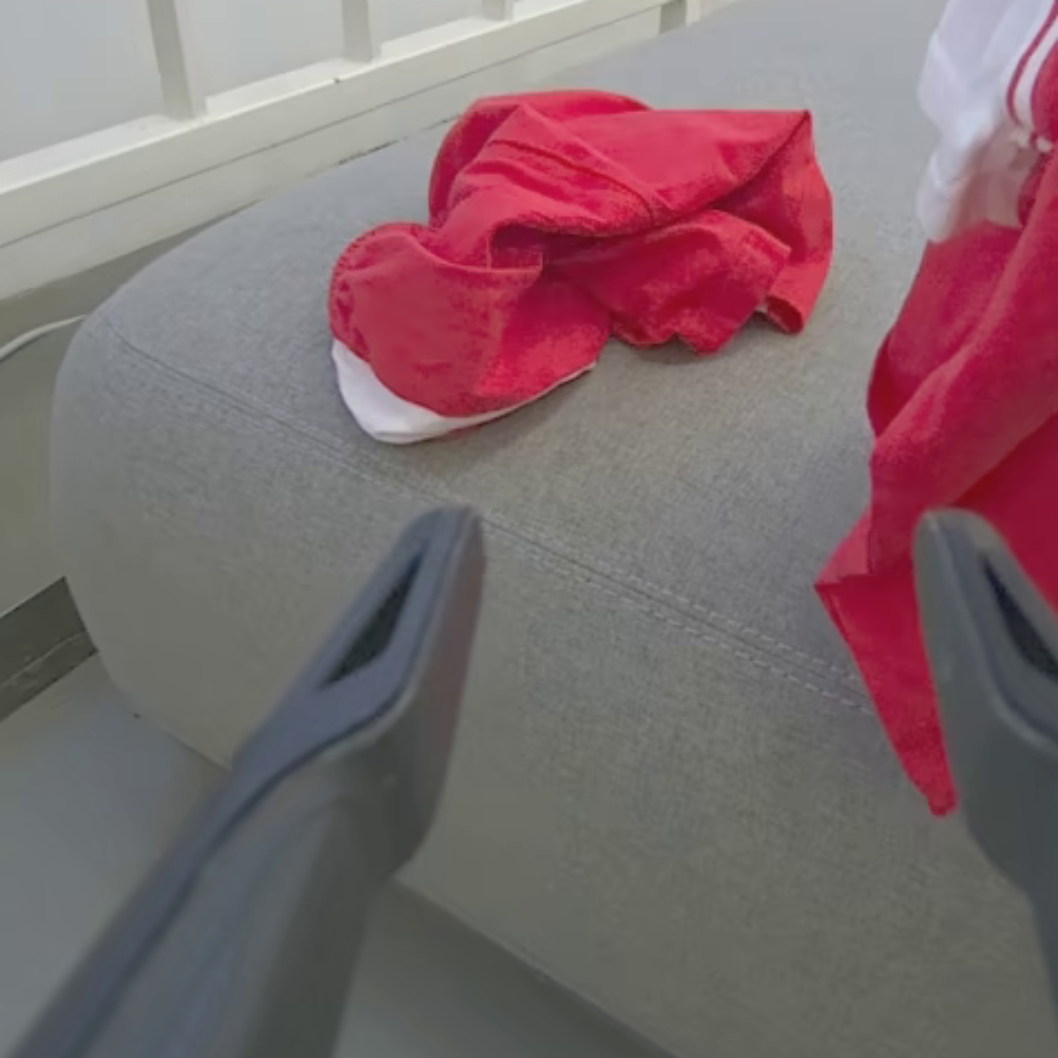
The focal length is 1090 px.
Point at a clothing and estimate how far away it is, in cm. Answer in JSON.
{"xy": [626, 226], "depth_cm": 41.6}
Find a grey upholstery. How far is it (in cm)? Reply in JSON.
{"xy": [695, 847], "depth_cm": 38.2}
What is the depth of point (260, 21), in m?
1.079
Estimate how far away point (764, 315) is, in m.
0.467
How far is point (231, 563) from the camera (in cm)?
44.8
